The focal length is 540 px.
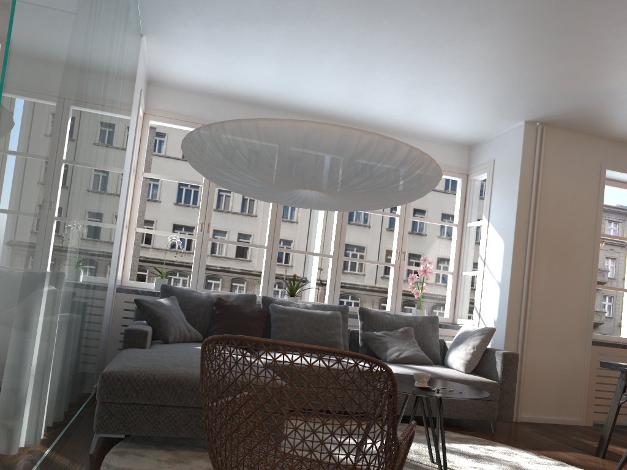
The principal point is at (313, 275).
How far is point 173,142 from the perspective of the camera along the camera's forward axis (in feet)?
200

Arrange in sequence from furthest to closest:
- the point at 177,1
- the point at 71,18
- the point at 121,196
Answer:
the point at 121,196
the point at 177,1
the point at 71,18

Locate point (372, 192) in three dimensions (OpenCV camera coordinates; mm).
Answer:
(309, -436, 2835)

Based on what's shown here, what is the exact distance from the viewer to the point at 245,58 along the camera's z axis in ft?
14.5

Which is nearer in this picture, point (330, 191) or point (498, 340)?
point (330, 191)

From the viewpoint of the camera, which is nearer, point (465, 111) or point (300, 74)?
point (300, 74)

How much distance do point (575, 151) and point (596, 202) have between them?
0.54 metres

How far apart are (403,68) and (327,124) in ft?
7.32

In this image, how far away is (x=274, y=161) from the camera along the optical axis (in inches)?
101

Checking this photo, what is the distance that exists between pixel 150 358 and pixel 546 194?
3946 millimetres

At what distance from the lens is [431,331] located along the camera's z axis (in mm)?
5104

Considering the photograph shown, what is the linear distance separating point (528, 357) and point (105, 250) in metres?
3.78

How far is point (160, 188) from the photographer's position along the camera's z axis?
60.9 metres

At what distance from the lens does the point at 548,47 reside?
12.2ft

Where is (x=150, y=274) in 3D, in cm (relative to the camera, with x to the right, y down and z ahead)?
(-1817, -14, 6029)

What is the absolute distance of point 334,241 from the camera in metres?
5.57

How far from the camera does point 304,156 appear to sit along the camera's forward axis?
2504mm

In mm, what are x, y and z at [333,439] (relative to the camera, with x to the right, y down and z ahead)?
(126, 1038, 3424)

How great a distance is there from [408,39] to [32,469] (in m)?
3.47

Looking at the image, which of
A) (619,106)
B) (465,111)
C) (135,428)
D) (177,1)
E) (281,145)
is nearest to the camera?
(281,145)

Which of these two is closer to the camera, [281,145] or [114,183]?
[281,145]

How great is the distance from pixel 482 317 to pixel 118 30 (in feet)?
13.2

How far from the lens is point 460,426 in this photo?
4.40m
